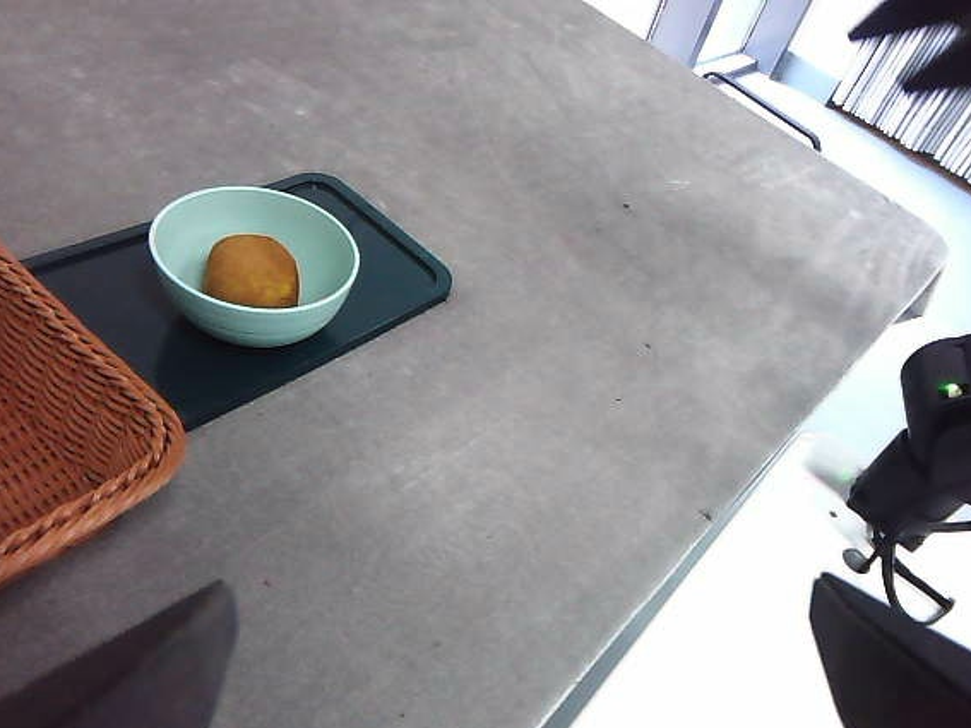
<question>Which side of the orange-brown fruit seen at x=250, y=271 would you tap to send it toward the middle of the picture, left or right?</question>
<answer>left</answer>
<question>Which sideways error, right or left from the camera's view, does the orange-brown fruit seen at x=250, y=271 have when the gripper is the reference?</question>
<answer>left</answer>
